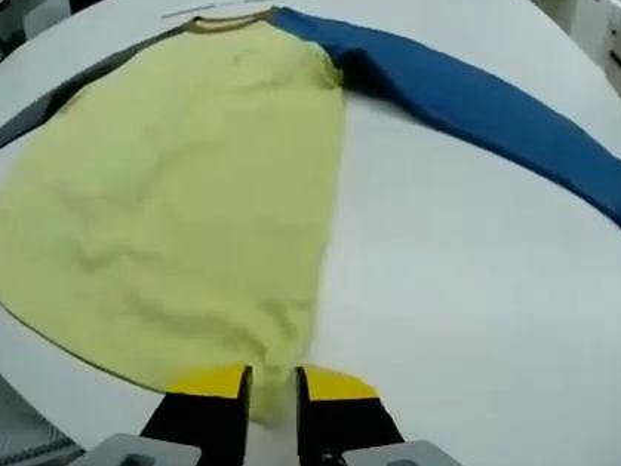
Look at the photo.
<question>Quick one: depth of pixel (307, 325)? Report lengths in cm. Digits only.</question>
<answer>13.4</answer>
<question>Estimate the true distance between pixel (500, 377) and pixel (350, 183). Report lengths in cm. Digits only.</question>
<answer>13.0</answer>
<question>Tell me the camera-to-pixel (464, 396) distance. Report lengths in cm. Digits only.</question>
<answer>11.2</answer>
